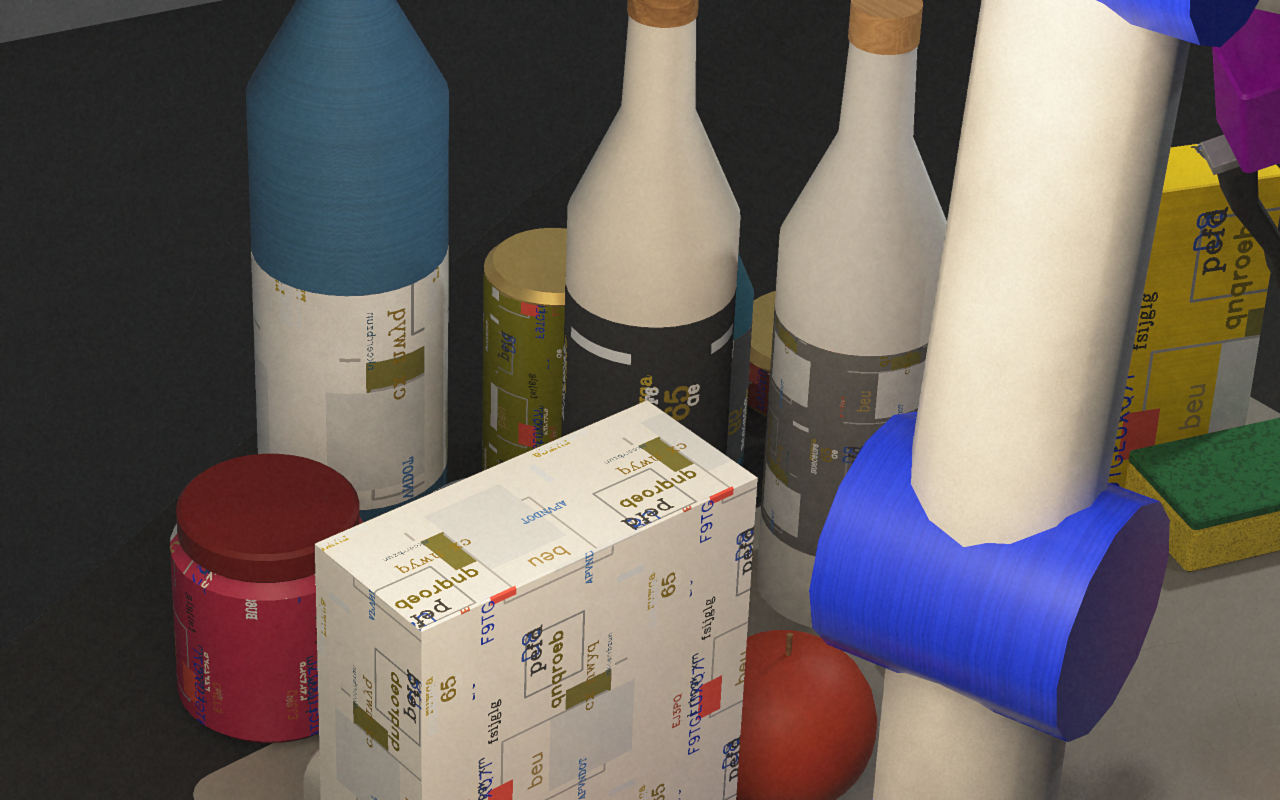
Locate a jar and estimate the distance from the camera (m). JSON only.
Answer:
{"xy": [253, 592], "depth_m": 1.401}

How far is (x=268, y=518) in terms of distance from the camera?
141.5 cm

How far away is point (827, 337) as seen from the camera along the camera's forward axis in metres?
1.447

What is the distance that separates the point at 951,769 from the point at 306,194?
394 millimetres

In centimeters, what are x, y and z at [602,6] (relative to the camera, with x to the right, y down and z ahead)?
(-4.5, -46.7, 398.6)

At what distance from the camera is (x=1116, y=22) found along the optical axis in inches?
43.23

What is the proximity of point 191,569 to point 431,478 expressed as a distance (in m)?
0.166

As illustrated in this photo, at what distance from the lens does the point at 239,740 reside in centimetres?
145.3

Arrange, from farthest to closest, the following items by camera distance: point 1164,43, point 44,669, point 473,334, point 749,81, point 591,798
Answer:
point 749,81
point 473,334
point 44,669
point 591,798
point 1164,43

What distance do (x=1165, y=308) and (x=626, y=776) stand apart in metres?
0.420

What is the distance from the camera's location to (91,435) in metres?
3.206

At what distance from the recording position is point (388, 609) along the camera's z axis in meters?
1.193

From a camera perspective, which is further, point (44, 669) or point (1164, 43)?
point (44, 669)

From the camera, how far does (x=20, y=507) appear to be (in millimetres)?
3105

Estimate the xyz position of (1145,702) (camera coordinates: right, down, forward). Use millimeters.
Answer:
(225, 135, 1496)

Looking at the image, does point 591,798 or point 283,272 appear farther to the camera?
point 283,272

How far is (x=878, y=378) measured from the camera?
1.454 meters

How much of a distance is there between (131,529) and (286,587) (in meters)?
1.710
